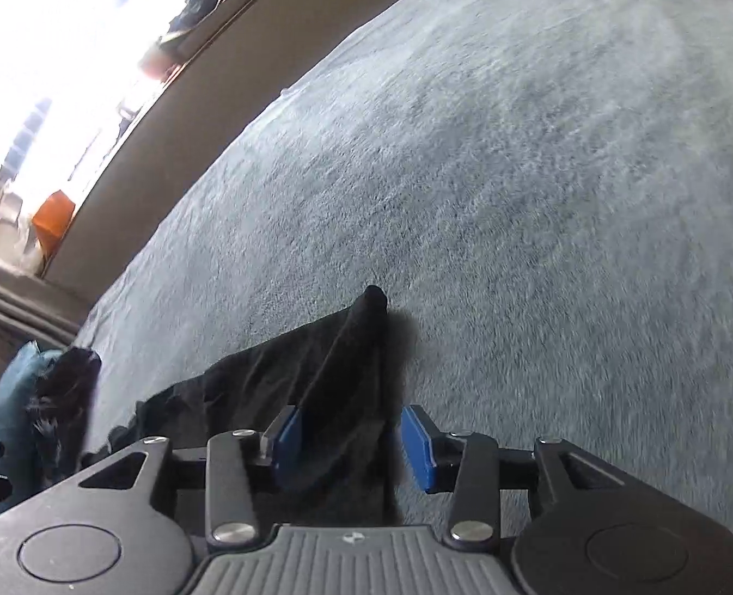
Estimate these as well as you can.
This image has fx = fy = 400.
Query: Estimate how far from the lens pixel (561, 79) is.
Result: 23.3 cm
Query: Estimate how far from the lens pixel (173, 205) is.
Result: 124.5 cm
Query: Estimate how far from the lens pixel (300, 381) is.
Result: 21.0 cm
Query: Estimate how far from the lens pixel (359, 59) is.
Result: 44.8 cm
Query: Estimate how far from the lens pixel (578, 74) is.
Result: 22.7 cm
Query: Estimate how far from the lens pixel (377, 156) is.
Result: 31.6 cm
